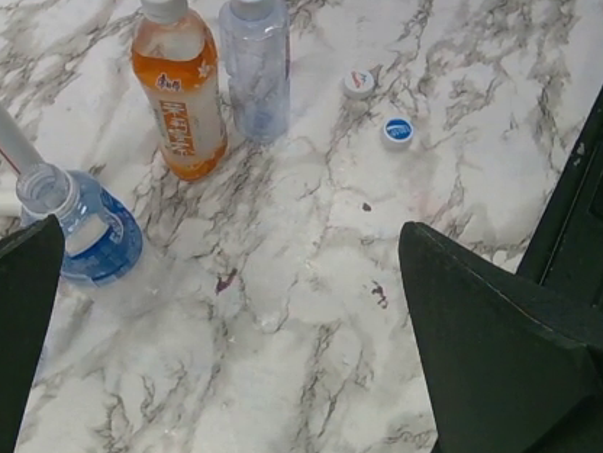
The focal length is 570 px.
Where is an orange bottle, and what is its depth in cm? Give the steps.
Location: (174, 57)
Opposite edges: (145, 91), (217, 67)
Span in the image = √((217 − 145)² + (91 − 67)²) = 76 px
Real span ≈ 5.6 cm
Distance = focal length × real span ÷ span in the image = 570 × 5.6 ÷ 76 = 42.0 cm
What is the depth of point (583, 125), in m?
0.572
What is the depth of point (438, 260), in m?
0.119
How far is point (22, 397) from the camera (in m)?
0.125
